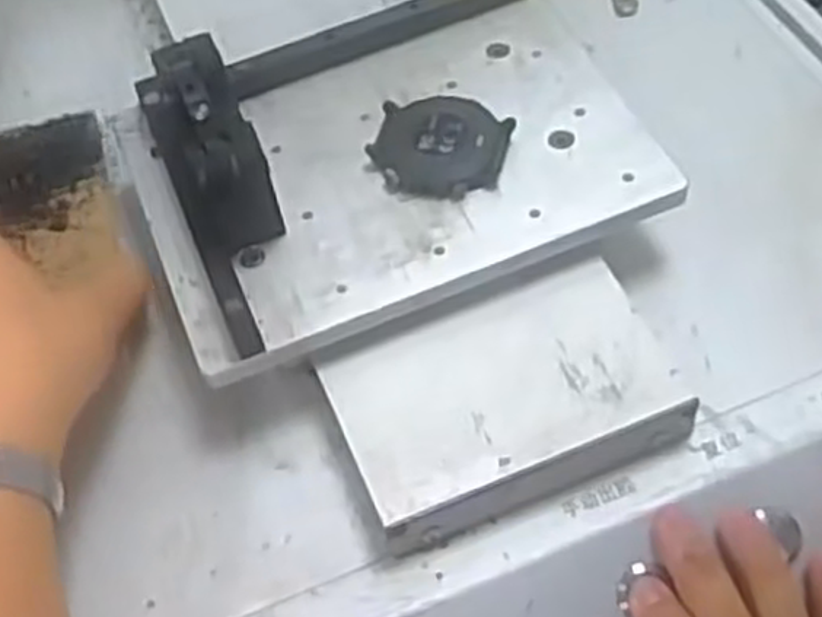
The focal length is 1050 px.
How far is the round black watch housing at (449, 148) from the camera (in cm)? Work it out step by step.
Edge pixels: (364, 148), (509, 147)
Real size: about 5.8 cm
Apparent size = sqrt((509 - 364)^2 + (148 - 147)^2) = 145 px
Depth = focal length * real size / apparent size = 1050 * 5.8 / 145 = 42.0 cm
